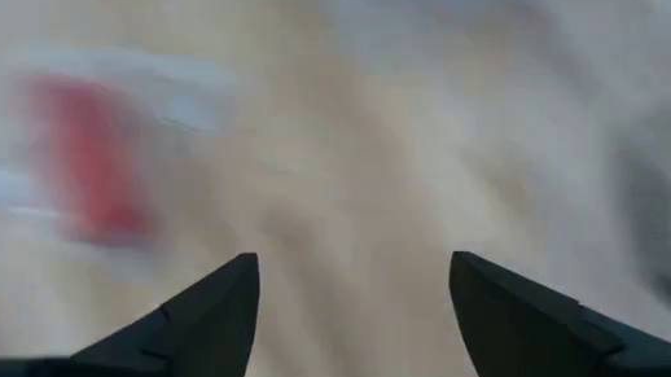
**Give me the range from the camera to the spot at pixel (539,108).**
The depth is 9.8 inches.

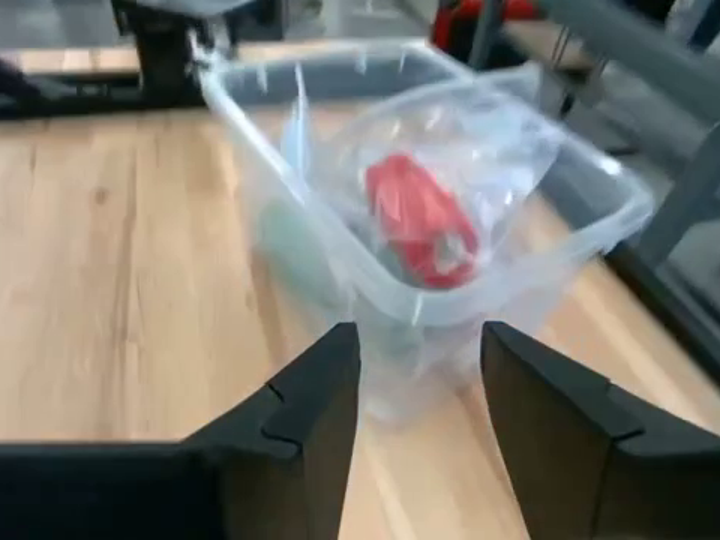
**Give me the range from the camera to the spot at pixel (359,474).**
The depth is 11.5 inches.

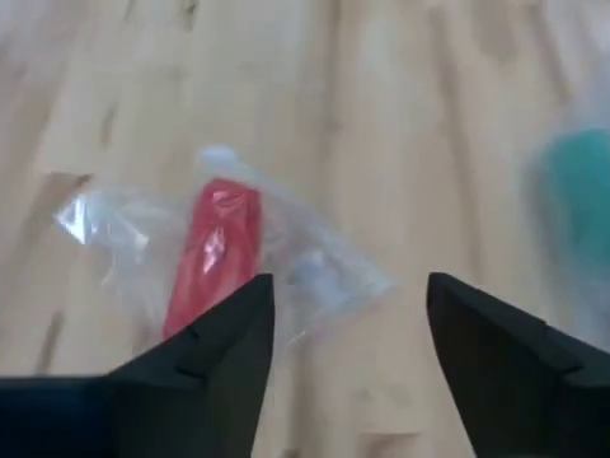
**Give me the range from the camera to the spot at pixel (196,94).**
The depth is 12.7 inches.

